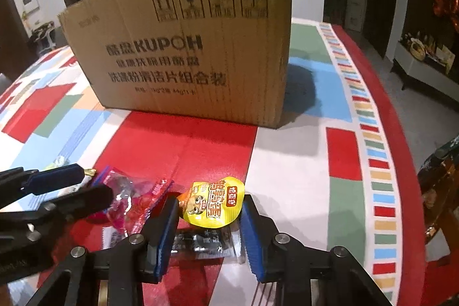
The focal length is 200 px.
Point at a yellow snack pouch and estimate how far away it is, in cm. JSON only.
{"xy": [212, 202], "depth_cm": 11.3}
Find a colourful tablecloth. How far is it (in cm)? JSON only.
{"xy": [342, 149], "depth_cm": 16.3}
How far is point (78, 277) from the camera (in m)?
0.05
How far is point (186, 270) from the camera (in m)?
0.12
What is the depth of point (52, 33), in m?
1.44
